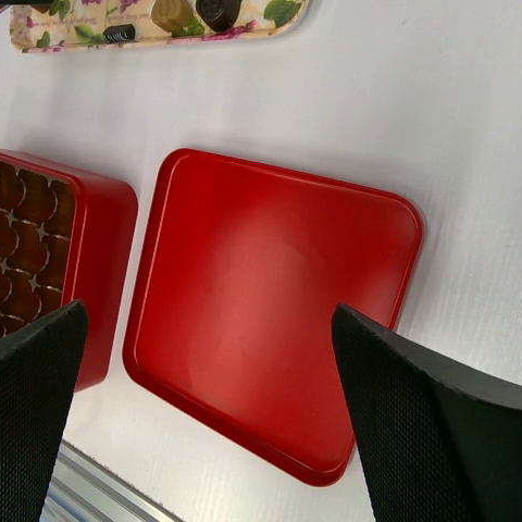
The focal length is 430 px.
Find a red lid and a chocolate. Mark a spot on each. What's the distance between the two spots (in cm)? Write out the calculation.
Red lid: at (256, 247), depth ≈ 28.6 cm
Chocolate: at (172, 16), depth ≈ 29.1 cm
Difference across the image ≈ 16.9 cm
Depth difference = 29.1 - 28.6 = 0.5 cm
Total distance = √(difference across the image² + depth difference²) = √(16.9² + 0.5²) = 16.9 cm
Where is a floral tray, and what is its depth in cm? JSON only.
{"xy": [73, 24], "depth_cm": 36.5}
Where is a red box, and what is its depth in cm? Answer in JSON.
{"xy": [87, 245], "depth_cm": 30.6}
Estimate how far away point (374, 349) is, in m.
0.108
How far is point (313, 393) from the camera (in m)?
0.270
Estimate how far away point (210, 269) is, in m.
0.307
